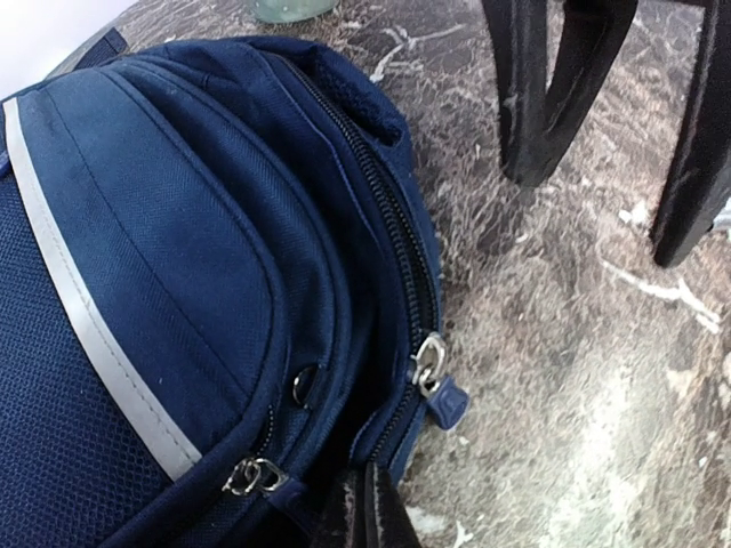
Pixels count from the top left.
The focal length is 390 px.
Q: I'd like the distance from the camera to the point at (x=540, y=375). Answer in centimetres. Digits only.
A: 12.9
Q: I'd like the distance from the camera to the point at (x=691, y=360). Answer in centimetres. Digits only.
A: 12.0
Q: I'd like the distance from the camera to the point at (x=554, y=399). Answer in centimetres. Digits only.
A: 12.4
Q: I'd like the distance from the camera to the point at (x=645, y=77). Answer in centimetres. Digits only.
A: 19.2
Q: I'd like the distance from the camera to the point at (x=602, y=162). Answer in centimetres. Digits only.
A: 16.5
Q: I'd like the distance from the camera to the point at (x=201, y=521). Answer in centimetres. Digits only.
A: 7.5
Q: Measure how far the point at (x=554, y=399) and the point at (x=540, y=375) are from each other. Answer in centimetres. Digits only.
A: 1.0
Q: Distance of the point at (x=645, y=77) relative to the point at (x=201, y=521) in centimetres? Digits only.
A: 32.5
